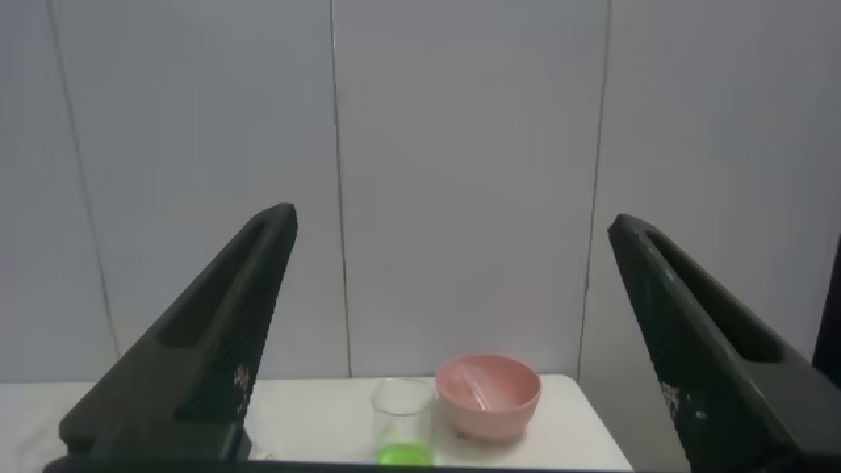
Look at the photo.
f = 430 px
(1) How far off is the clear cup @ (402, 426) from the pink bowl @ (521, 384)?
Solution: 21.3cm
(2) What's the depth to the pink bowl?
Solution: 63.8cm
